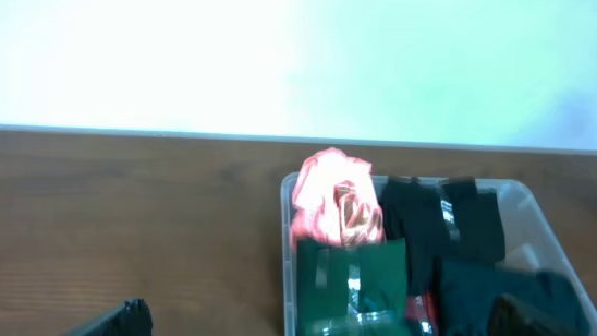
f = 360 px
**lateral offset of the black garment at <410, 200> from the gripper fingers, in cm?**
13.5 centimetres right.

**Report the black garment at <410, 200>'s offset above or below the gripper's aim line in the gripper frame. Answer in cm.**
15.4 centimetres down.

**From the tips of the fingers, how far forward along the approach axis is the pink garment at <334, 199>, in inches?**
About 13.1 inches.

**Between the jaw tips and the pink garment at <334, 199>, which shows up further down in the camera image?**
The jaw tips.

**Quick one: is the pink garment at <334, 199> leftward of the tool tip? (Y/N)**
N.

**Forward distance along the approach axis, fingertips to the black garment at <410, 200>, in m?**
About 0.359 metres.

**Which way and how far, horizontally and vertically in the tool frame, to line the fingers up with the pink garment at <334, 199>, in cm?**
3.0 centimetres right, 14.0 centimetres down.

